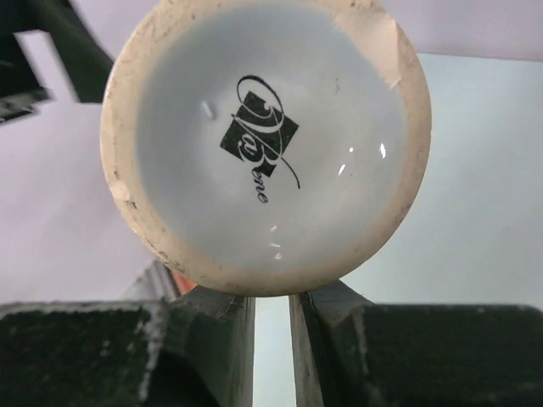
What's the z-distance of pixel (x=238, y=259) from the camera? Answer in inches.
about 3.1 inches
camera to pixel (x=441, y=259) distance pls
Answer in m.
about 0.428 meters
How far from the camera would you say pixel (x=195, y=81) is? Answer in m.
about 0.075 meters
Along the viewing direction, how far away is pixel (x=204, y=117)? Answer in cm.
about 7.9 centimeters
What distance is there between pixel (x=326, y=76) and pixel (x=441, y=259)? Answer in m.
about 0.418 meters
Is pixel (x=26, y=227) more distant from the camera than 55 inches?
no
